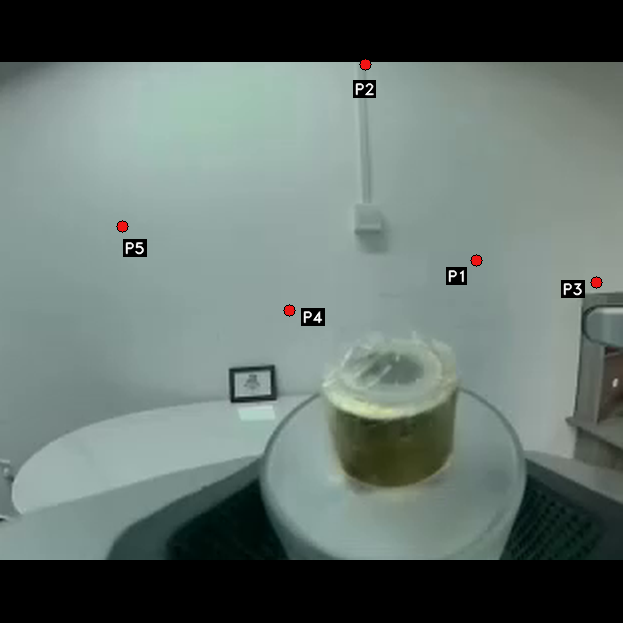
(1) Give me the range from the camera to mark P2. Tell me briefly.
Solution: I'd estimate 0.951 metres.
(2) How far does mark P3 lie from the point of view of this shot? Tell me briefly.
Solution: Maybe 0.978 metres.
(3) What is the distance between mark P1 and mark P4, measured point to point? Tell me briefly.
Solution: My estimate is 0.704 metres.
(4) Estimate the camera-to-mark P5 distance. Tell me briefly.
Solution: About 1.007 metres from the camera.
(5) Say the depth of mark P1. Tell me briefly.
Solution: Close to 0.988 metres.
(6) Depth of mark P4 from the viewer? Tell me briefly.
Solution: Maybe 1.012 metres.
